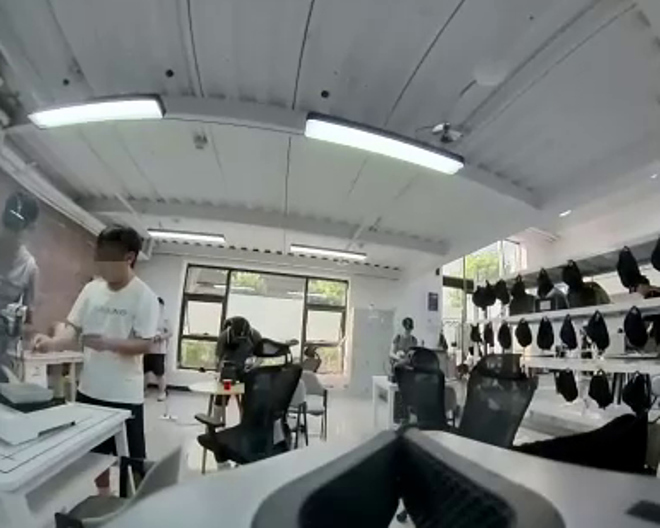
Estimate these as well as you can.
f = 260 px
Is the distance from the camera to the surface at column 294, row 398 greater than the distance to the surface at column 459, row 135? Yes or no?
yes
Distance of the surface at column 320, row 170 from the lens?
about 8.9 ft
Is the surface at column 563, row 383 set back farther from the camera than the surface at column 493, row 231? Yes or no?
no
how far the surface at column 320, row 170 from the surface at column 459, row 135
about 5.0 ft
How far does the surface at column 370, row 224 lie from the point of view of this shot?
about 12.5 ft
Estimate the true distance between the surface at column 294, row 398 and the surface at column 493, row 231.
about 10.6 ft
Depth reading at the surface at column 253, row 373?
about 4.7 ft
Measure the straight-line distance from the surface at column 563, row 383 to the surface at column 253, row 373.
about 7.0 ft
